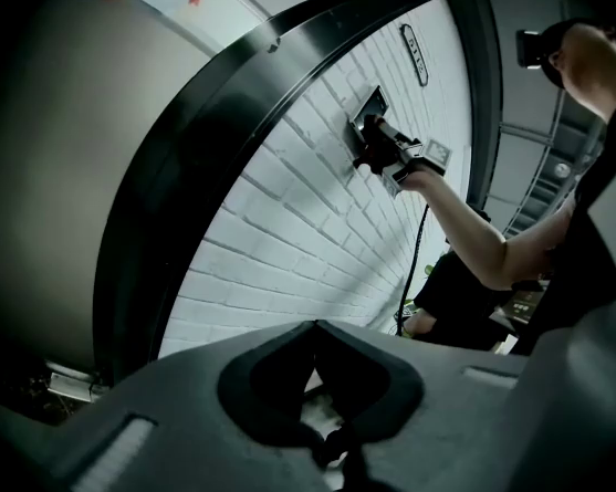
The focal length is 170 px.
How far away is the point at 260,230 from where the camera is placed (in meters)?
0.325

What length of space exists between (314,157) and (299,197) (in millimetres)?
91

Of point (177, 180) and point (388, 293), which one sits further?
point (388, 293)

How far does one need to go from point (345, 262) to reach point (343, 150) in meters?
0.349

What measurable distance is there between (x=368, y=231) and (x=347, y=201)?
0.588ft

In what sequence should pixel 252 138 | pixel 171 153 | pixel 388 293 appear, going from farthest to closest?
pixel 388 293
pixel 252 138
pixel 171 153

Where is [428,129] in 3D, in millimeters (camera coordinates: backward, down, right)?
(-571, -543, 555)

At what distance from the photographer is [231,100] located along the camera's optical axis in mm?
170

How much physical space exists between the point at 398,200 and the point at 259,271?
59.9 centimetres

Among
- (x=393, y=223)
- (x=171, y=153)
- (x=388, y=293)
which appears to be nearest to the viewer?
(x=171, y=153)

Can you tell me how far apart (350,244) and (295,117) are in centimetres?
38.8

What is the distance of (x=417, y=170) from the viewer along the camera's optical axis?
29.0 centimetres

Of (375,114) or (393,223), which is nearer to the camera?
(375,114)

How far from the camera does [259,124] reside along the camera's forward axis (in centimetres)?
20.5

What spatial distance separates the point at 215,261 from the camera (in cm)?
29.3

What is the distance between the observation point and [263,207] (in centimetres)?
30.9

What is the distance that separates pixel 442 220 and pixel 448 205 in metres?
0.034

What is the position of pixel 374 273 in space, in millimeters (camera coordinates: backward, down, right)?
(-747, 132, 313)

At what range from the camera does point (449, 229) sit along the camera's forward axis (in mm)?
274

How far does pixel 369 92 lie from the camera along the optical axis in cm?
30.4

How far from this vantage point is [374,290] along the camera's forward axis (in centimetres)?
84.5

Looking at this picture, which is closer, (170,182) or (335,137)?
(170,182)

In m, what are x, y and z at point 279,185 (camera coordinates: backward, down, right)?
(-0.309, -0.117, -0.056)
